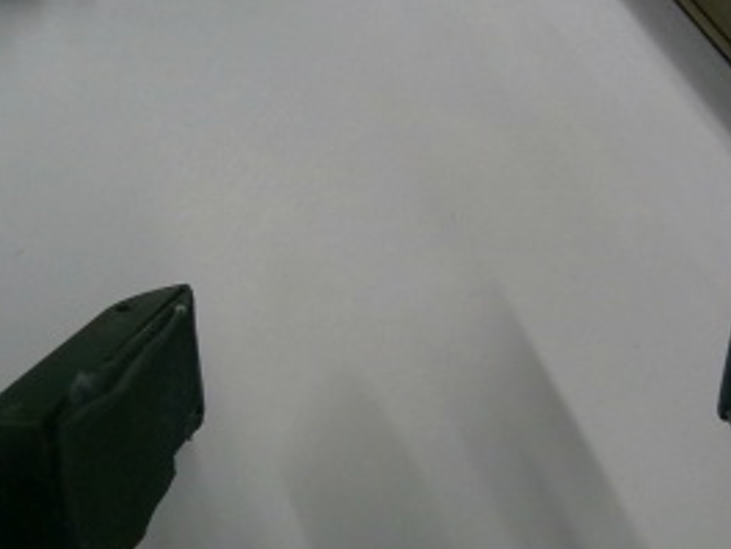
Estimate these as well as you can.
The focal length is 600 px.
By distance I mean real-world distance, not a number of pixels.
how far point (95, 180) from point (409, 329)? approx. 8.4cm
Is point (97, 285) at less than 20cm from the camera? yes
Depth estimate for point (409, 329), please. approx. 13.9cm
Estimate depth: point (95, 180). approx. 15.0cm
